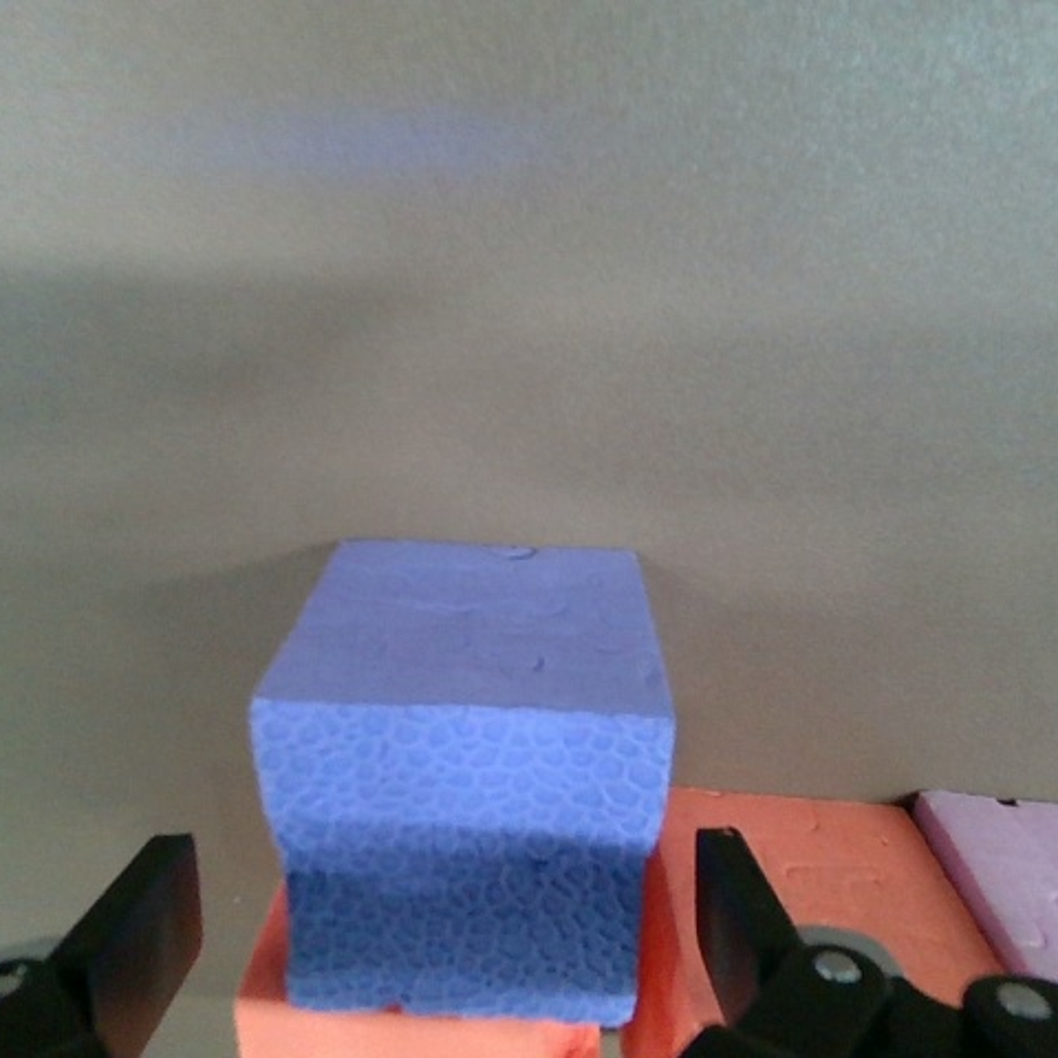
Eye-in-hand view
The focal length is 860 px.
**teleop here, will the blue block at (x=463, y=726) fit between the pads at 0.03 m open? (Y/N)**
N

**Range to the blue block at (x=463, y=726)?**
around 0.118 m

